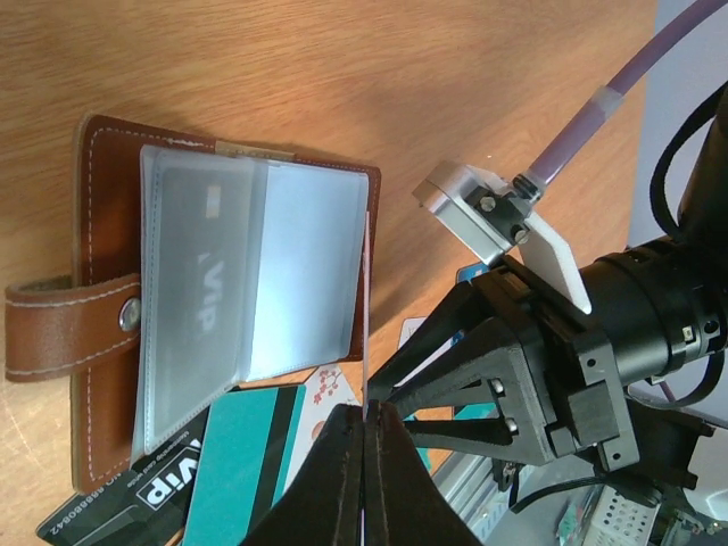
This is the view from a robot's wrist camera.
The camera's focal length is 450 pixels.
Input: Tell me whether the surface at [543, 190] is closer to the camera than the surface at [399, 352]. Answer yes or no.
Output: yes
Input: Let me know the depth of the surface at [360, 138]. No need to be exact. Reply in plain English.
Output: It's about 22 cm away.
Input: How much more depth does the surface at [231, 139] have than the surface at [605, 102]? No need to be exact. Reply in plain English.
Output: Depth difference is 2 cm.
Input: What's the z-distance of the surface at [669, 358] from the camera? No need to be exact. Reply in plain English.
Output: 18 cm from the camera.
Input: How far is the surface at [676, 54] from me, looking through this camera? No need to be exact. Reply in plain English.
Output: Depth: 50 cm.
